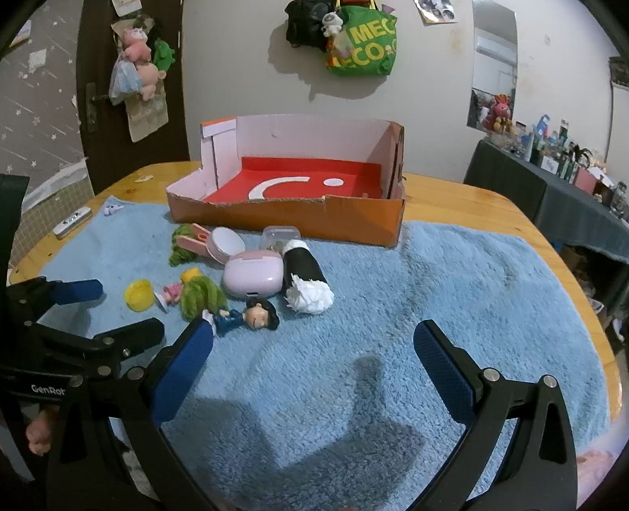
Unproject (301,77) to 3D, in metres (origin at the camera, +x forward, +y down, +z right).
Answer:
(1.067, -0.958, -0.067)

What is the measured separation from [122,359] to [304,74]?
1407 millimetres

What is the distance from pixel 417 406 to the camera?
11.6 cm

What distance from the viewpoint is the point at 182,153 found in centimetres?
141.7

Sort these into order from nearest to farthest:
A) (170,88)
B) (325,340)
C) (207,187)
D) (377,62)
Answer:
(325,340), (207,187), (377,62), (170,88)

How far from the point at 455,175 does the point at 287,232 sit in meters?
1.36

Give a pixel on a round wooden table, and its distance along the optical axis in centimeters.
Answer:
(472,200), 38.4 centimeters

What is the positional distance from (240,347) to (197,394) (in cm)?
4.5

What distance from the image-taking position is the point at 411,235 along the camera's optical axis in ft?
0.84

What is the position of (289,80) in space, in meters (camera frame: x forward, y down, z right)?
(1.090, -0.960, -0.136)

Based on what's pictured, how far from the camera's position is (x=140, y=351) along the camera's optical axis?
0.11 meters

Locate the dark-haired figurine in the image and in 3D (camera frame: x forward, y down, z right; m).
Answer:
[254, 315], at (0.158, 0.041, -0.040)

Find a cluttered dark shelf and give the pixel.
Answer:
(569, 188)

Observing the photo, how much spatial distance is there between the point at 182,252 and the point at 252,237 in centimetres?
7.5

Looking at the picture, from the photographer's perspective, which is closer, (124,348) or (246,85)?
(124,348)

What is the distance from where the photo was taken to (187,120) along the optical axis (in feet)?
4.37

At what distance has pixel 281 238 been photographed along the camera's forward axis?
208 millimetres

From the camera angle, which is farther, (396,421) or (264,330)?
(264,330)

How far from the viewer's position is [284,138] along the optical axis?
394 millimetres

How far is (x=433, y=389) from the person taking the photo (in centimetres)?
12.4
